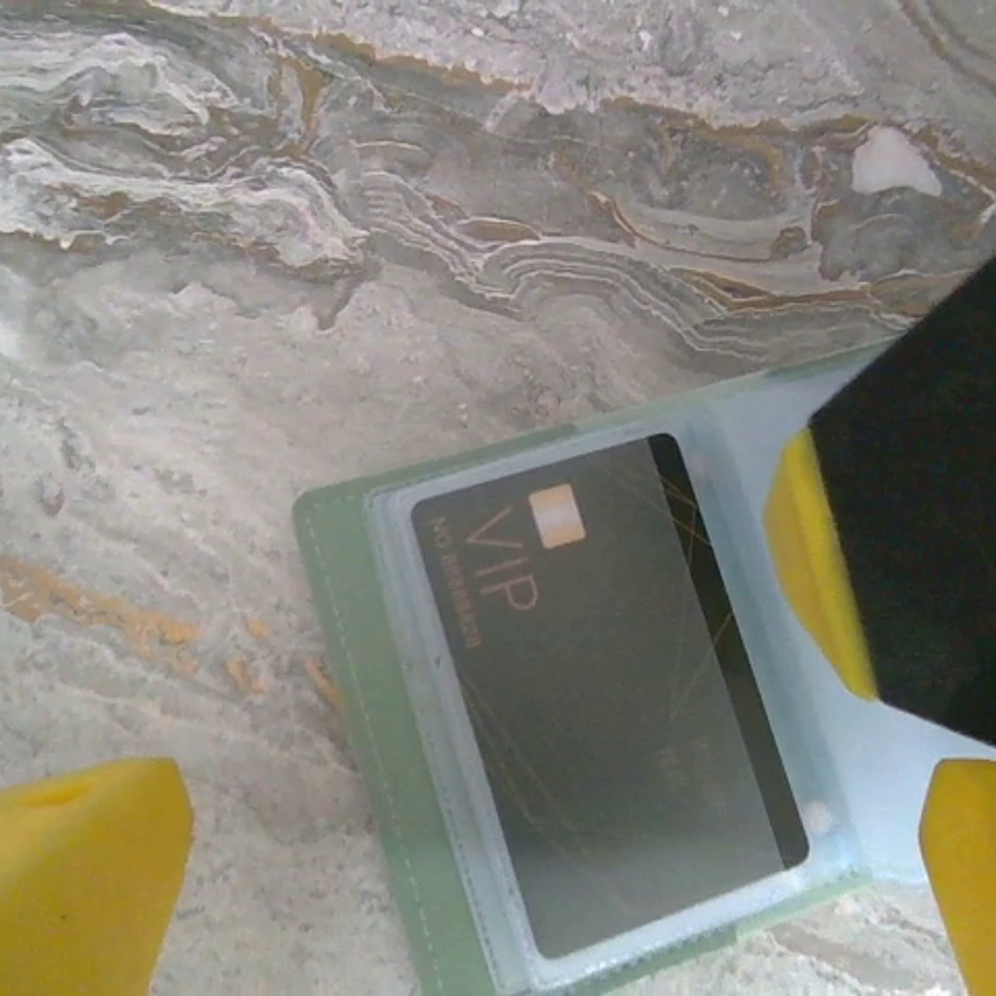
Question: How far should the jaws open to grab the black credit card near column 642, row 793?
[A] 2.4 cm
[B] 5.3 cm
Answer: B

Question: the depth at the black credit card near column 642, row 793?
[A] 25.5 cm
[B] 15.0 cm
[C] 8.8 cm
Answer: B

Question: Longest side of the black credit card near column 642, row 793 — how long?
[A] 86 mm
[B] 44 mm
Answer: A

